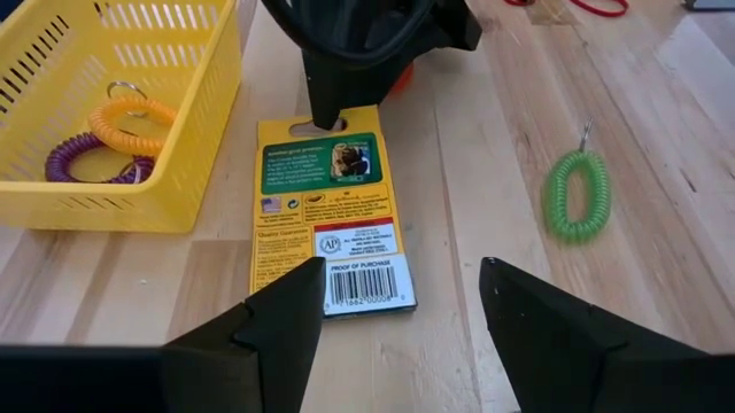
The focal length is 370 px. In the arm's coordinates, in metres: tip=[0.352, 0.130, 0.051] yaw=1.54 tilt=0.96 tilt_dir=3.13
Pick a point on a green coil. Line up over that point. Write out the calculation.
Green coil: pixel (578, 231)
Where the gripper would land: (394, 335)
Offset right in the picture ≈ 0.094 m
Offset up in the picture ≈ 0.051 m
Picture right, in the arm's axes = (cos(yaw), sin(yaw)) = (cos(1.54), sin(1.54)) = (0.031, 1.000)
Picture up, in the arm's axes = (-sin(yaw), cos(yaw)) = (-1.000, 0.031)
Move = offset right · picture right + offset up · picture up = 0.094 · (0.031, 1.000) + 0.051 · (-1.000, 0.031) = (-0.048, 0.096) m
Goal = tip + move = (0.352, 0.130) + (-0.048, 0.096) = (0.304, 0.226) m
Length of the move = √((-0.048)² + 0.096²) = 0.107 m
Lined up to begin with (within 0.02 m)? 0.107 ≥ 0.02, so no
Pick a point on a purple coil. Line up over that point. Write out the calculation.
Purple coil: pixel (85, 142)
Where the gripper would land: (394, 335)
Offset right in the picture ≈ -0.170 m
Offset up in the picture ≈ 0.100 m
Picture right, in the arm's axes = (cos(yaw), sin(yaw)) = (cos(1.54), sin(1.54)) = (0.031, 1.000)
Picture up, in the arm's axes = (-sin(yaw), cos(yaw)) = (-1.000, 0.031)
Move = offset right · picture right + offset up · picture up = -0.170 · (0.031, 1.000) + 0.100 · (-1.000, 0.031) = (-0.105, -0.167) m
Goal = tip + move = (0.352, 0.130) + (-0.105, -0.167) = (0.247, -0.037) m
Length of the move = √((-0.105)² + (-0.167)²) = 0.197 m
Lined up to begin with (within 0.02 m)? 0.197 ≥ 0.02, so no
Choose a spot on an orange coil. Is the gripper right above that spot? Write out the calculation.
Orange coil: pixel (133, 145)
Where the gripper would land: (394, 335)
Offset right in the picture ≈ -0.137 m
Offset up in the picture ≈ 0.092 m
Picture right, in the arm's axes = (cos(yaw), sin(yaw)) = (cos(1.54), sin(1.54)) = (0.031, 1.000)
Picture up, in the arm's axes = (-sin(yaw), cos(yaw)) = (-1.000, 0.031)
Move = offset right · picture right + offset up · picture up = -0.137 · (0.031, 1.000) + 0.092 · (-1.000, 0.031) = (-0.096, -0.134) m
Goal = tip + move = (0.352, 0.130) + (-0.096, -0.134) = (0.256, -0.004) m
Length of the move = √((-0.096)² + (-0.134)²) = 0.165 m
Lined up (within 0.02 m)? 0.165 ≥ 0.02, so no
